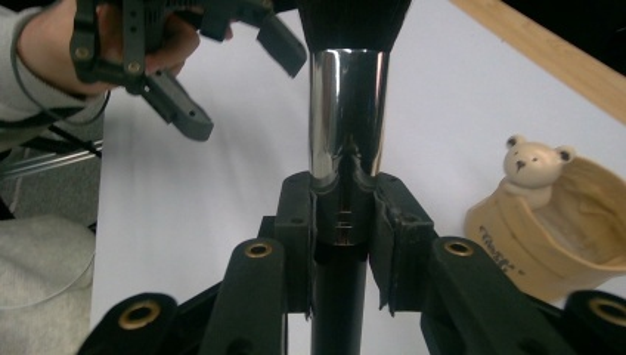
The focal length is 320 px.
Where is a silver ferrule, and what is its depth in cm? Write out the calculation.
Position in the image: (349, 70)
Opposite edges: (349, 49), (349, 163)
Span in pixels = 163 - 49 = 114 px
Physical span ~ 2.8 cm
Depth = focal length * physical span / span in pixels = 320 * 2.8 / 114 = 7.9 cm
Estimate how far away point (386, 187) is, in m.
0.094
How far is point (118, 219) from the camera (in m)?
0.282
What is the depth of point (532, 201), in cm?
18.2
